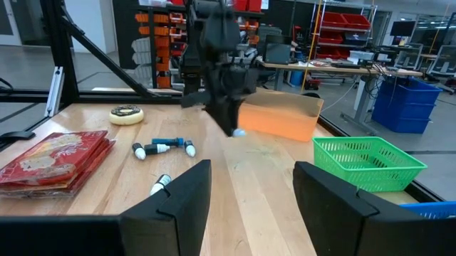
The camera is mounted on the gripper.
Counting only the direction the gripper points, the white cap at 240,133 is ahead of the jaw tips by 36.1 cm.
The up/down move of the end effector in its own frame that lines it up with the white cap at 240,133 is 12.4 cm down.
